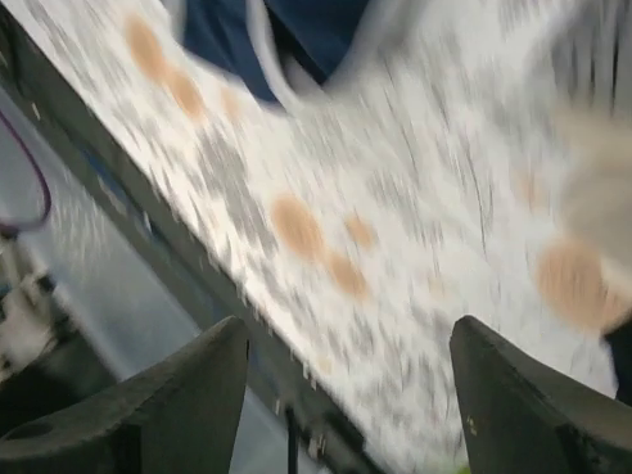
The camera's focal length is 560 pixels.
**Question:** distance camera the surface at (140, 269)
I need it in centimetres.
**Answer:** 58 centimetres.

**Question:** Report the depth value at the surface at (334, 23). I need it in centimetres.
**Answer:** 21 centimetres.

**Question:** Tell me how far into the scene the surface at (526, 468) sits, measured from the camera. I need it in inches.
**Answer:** 3 inches.

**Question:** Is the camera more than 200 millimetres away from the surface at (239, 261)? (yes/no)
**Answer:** Yes.

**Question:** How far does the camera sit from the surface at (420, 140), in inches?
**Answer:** 9 inches.

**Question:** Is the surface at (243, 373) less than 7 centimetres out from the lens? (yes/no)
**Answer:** No.

